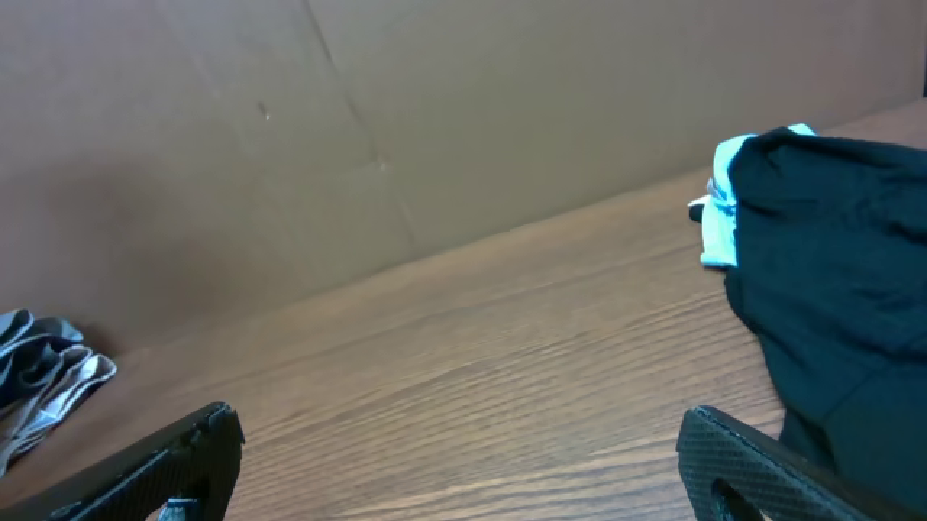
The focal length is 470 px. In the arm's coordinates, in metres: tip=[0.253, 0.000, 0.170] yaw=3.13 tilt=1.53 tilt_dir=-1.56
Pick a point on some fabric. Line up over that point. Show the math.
Fabric: pixel (716, 216)
Where the gripper would land: below the image
Offset right in the image ~ 0.201 m
Offset up in the image ~ 0.360 m
Image right, in the arm's axes = (cos(yaw), sin(yaw)) = (cos(3.13), sin(3.13)) = (-1.000, 0.012)
Image up, in the arm's axes = (-sin(yaw), cos(yaw)) = (-0.012, -1.000)
Move = offset right * image right + offset up * image up = 0.201 * (-1.000, 0.012) + 0.360 * (-0.012, -1.000) = (-0.205, -0.358) m
Goal = tip + move = (0.253, 0.000) + (-0.205, -0.358) = (0.048, -0.358) m
Length of the move = sqrt((-0.205)**2 + (-0.358)**2) = 0.413 m
Lined up before the move (within 0.02 m)? 0.413 >= 0.02, so no
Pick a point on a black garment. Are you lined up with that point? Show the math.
Black garment: pixel (826, 282)
Where the gripper would land: below the image
Offset right in the image ~ 0.197 m
Offset up in the image ~ 0.195 m
Image right, in the arm's axes = (cos(yaw), sin(yaw)) = (cos(3.13), sin(3.13)) = (-1.000, 0.012)
Image up, in the arm's axes = (-sin(yaw), cos(yaw)) = (-0.012, -1.000)
Move = offset right * image right + offset up * image up = 0.197 * (-1.000, 0.012) + 0.195 * (-0.012, -1.000) = (-0.199, -0.193) m
Goal = tip + move = (0.253, 0.000) + (-0.199, -0.193) = (0.054, -0.193) m
Length of the move = sqrt((-0.199)**2 + (-0.193)**2) = 0.277 m
Lined up (within 0.02 m)? 0.277 >= 0.02, so no
